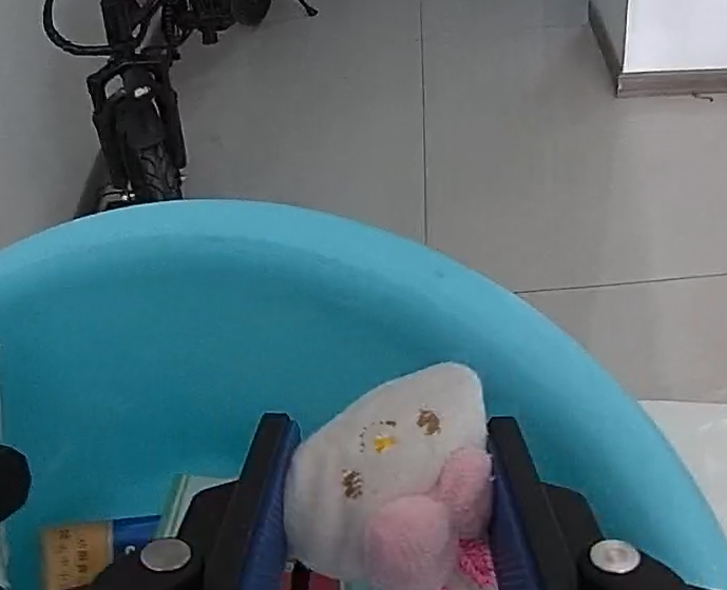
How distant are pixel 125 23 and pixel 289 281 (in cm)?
104.0

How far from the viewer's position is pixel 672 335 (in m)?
1.00

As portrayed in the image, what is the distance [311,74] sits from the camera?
1.58 metres

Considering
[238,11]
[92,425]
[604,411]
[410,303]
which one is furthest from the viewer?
[238,11]

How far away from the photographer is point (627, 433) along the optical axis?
0.12 metres

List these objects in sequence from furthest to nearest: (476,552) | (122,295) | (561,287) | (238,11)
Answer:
1. (238,11)
2. (561,287)
3. (122,295)
4. (476,552)

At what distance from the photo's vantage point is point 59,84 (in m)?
1.34

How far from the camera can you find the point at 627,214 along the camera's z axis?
1152 millimetres

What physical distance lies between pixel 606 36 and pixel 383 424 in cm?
151.4

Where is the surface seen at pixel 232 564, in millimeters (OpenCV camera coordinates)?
(-17, 34, 77)

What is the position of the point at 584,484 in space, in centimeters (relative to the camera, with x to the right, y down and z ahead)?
(4.7, 4.1, 12.8)

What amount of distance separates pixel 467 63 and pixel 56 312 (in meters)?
1.45

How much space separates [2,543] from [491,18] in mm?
1692

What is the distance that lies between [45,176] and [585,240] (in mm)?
1135

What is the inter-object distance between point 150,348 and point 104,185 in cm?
144.1

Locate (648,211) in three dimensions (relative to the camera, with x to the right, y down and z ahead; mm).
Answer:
(541, -156, 1144)

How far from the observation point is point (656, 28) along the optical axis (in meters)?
1.18

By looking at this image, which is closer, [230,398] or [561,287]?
[230,398]

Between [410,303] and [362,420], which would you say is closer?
[362,420]

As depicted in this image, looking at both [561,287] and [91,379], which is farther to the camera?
[561,287]

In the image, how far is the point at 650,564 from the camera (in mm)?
71

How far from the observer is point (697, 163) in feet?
3.87

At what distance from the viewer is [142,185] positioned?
1103 millimetres
